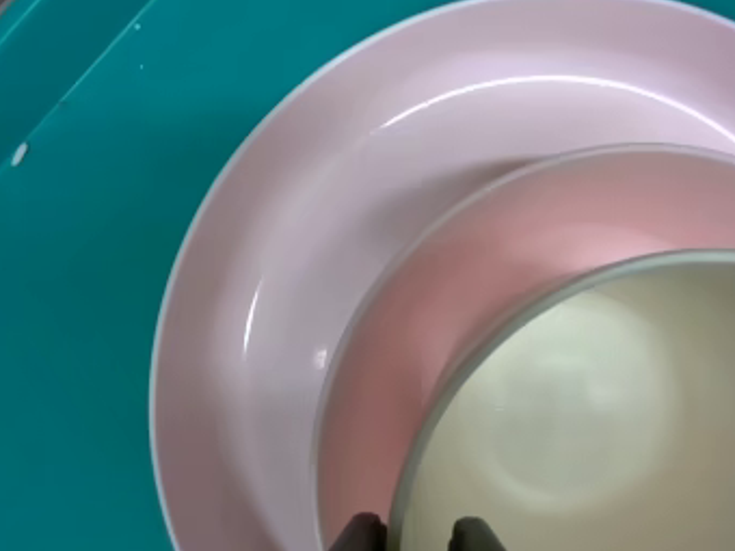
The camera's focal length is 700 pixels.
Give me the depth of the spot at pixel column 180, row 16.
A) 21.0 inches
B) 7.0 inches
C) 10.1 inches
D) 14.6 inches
B) 7.0 inches
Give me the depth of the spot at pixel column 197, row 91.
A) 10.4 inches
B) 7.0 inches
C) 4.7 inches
B) 7.0 inches
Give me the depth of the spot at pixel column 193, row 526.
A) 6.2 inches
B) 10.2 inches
A) 6.2 inches
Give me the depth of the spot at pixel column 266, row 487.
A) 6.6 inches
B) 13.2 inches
A) 6.6 inches
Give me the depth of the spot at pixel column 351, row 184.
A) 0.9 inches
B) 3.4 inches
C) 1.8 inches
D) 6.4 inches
D) 6.4 inches
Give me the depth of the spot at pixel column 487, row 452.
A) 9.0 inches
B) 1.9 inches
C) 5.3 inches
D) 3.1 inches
C) 5.3 inches
